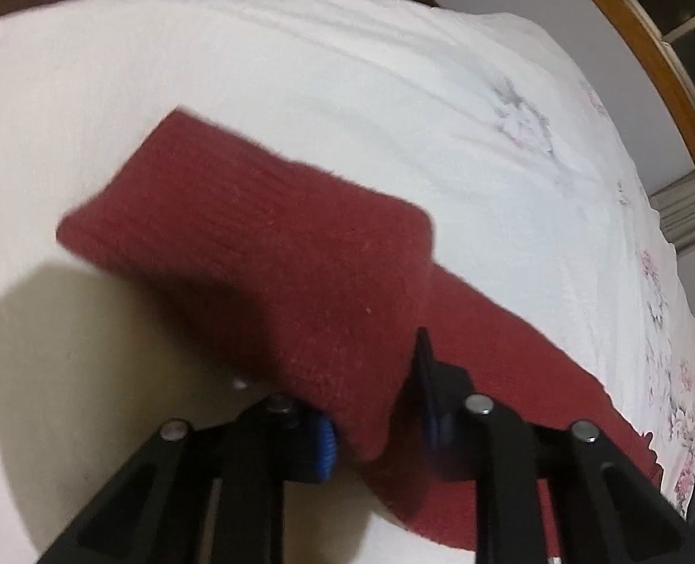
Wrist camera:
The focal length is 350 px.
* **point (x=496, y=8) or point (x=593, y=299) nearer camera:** Point (x=593, y=299)
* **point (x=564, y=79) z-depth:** 61 cm
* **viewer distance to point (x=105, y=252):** 9 cm
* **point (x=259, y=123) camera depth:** 14 cm
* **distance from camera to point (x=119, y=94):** 11 cm
